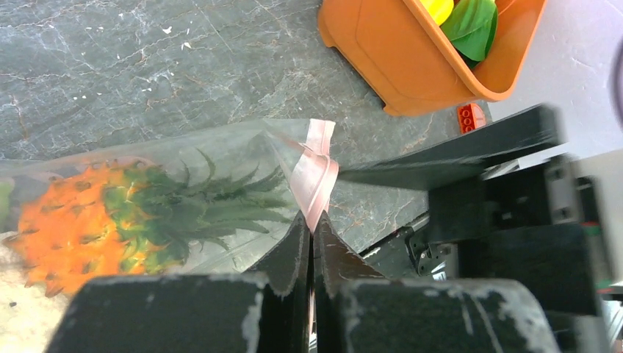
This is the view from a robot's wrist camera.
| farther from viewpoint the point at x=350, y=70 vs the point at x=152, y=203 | the point at x=350, y=70 |
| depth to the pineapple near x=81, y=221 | 287 mm |
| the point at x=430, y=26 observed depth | 342 mm |
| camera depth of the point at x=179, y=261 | 323 mm |
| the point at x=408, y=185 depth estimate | 215 mm |
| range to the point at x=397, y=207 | 514 mm |
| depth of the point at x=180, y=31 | 369 mm |
